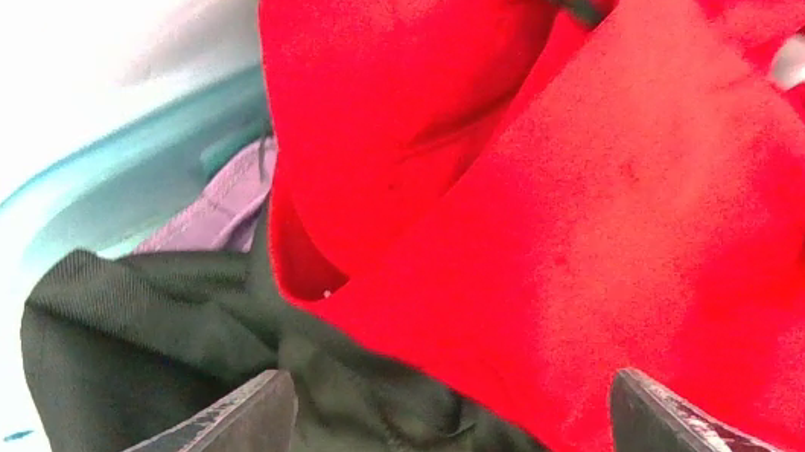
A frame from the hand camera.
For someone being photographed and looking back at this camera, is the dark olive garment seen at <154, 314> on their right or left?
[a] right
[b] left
[a]
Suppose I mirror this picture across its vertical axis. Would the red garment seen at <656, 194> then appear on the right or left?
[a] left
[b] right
[a]
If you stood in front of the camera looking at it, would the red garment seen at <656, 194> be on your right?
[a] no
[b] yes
[a]
